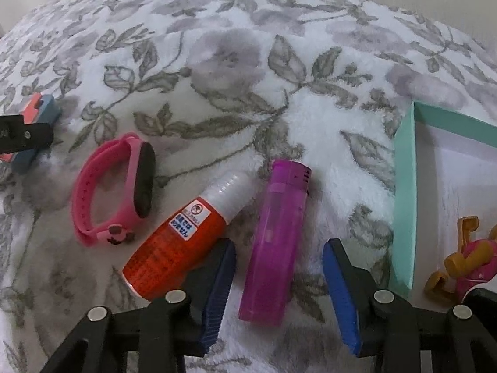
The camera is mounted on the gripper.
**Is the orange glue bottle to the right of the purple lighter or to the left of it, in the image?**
left

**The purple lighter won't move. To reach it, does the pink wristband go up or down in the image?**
down

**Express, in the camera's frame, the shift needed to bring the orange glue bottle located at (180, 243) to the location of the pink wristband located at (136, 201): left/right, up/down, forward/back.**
2.8 centimetres to the left, 1.6 centimetres up and 1.2 centimetres forward

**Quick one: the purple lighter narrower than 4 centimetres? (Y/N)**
Y

